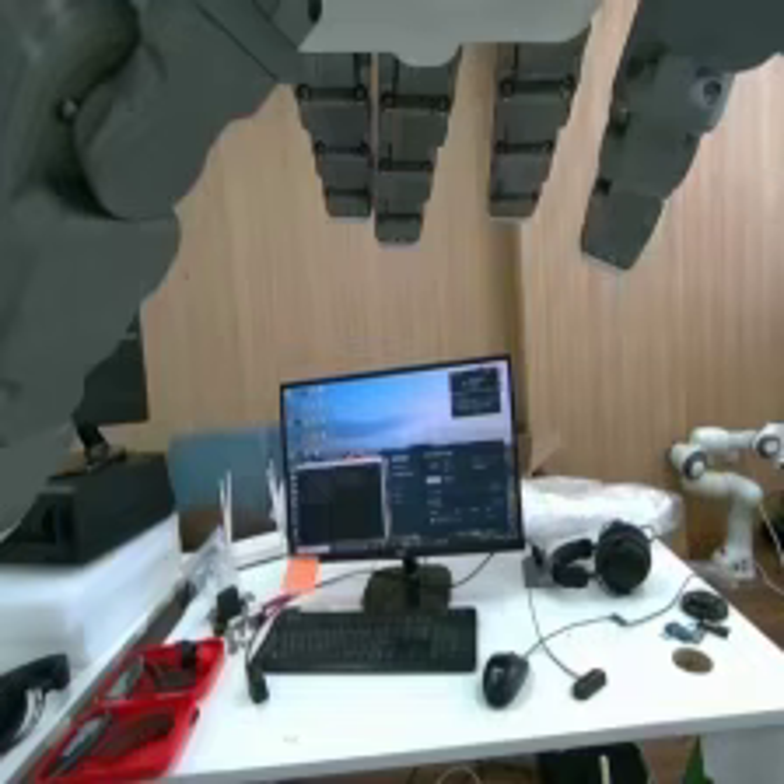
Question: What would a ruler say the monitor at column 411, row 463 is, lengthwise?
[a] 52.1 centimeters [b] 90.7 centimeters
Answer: [a]

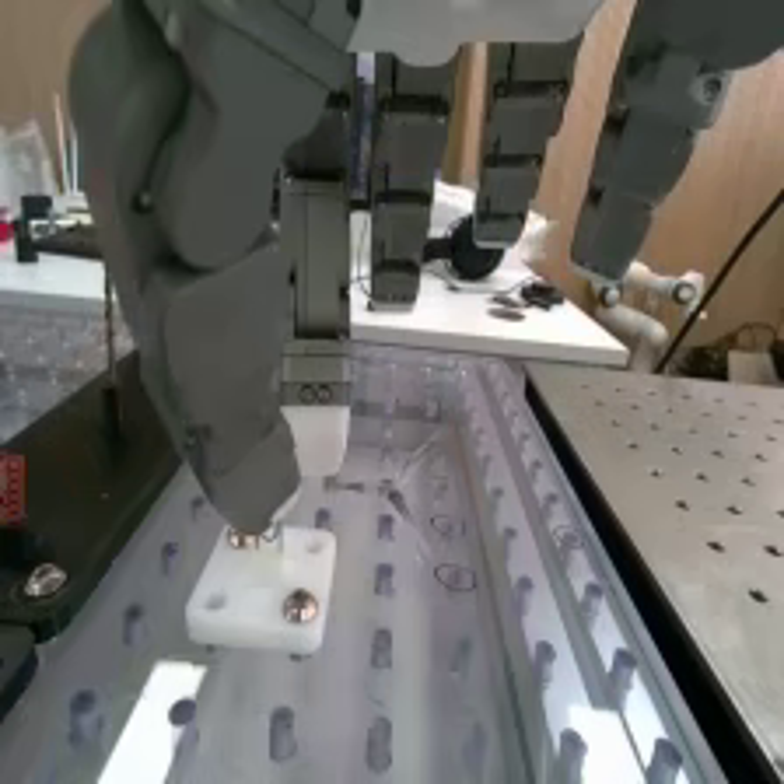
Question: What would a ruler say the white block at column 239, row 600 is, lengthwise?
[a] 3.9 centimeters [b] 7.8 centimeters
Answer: [a]

